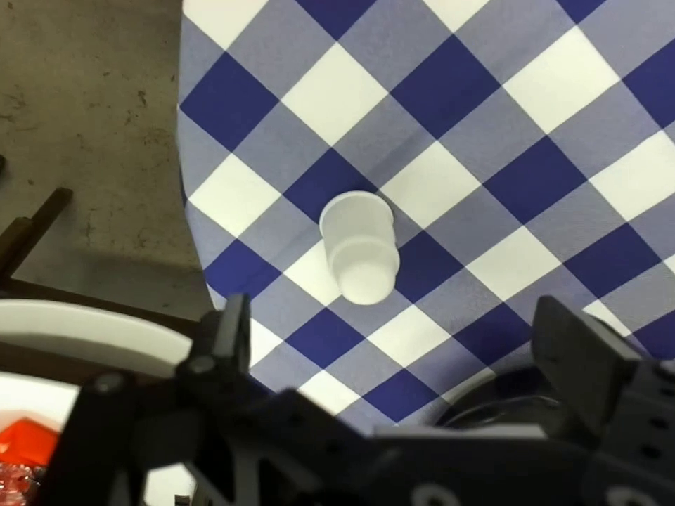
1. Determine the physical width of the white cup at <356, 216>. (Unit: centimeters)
I'd say 3.8 centimeters.
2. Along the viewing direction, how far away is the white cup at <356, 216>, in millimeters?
301 millimeters.
